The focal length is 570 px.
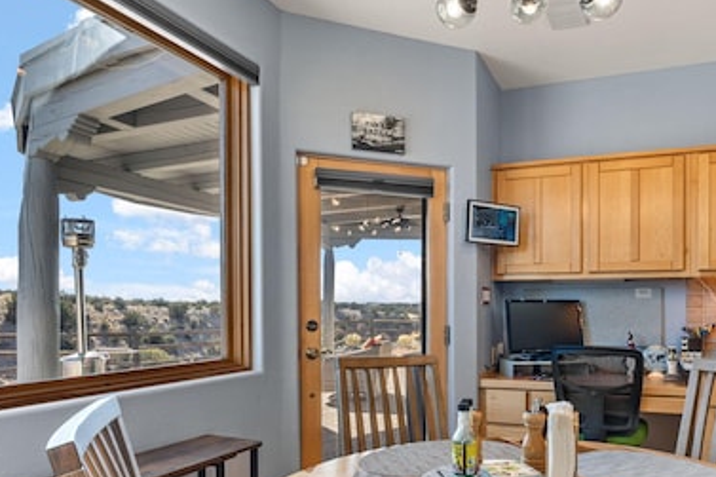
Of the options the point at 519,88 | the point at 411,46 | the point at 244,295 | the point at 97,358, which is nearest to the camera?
the point at 97,358

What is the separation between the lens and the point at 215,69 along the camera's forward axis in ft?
9.71

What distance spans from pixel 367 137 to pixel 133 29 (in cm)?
125

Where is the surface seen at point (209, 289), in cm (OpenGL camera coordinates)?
(-70, -26, -290)

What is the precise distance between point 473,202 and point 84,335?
2169 millimetres

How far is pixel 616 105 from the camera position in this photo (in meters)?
3.81

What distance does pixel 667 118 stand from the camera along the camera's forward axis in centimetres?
364

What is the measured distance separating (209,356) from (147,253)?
58cm

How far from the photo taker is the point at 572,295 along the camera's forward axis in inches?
149

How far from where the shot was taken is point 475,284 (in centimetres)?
347

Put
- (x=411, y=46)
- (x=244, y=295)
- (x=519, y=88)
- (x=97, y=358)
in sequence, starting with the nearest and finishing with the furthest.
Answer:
(x=97, y=358) → (x=244, y=295) → (x=411, y=46) → (x=519, y=88)

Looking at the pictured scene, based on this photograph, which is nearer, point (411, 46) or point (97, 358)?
point (97, 358)

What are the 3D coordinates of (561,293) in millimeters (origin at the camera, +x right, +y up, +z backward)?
(1421, -383, -3805)

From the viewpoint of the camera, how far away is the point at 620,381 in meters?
2.69

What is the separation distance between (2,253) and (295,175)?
4.77ft

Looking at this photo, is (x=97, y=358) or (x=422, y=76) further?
(x=422, y=76)

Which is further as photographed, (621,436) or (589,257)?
(589,257)

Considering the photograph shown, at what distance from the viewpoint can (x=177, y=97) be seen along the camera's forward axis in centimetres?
286

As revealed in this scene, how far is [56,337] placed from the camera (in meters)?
2.19

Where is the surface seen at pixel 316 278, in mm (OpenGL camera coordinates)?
(-215, -230, -3217)

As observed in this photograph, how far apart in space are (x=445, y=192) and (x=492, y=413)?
4.49 feet

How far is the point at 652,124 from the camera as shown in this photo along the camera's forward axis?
12.1 feet

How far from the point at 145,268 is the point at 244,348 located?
629 millimetres
